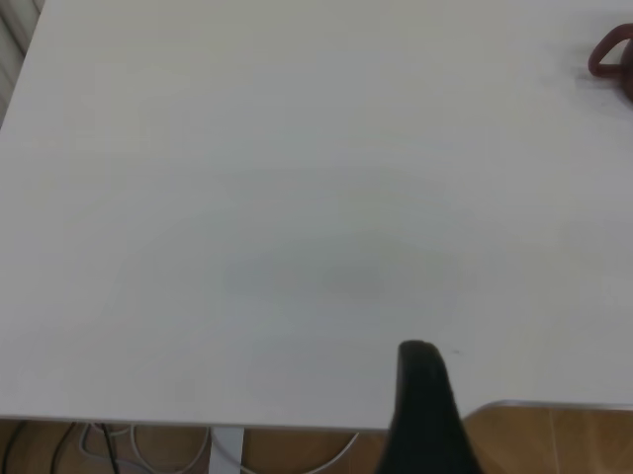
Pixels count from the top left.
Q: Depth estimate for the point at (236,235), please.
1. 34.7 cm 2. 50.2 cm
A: 2.
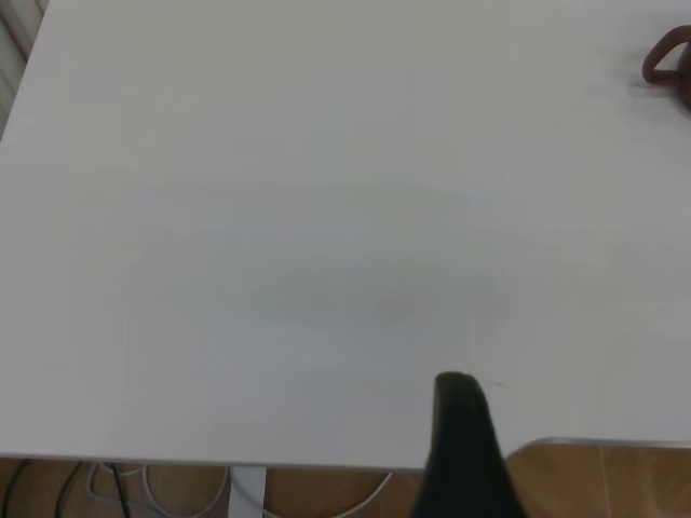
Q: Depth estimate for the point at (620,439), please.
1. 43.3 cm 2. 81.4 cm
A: 1.
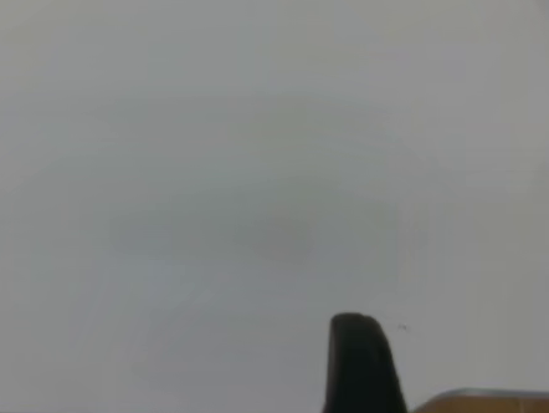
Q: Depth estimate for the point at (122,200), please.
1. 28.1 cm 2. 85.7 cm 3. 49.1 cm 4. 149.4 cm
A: 3.
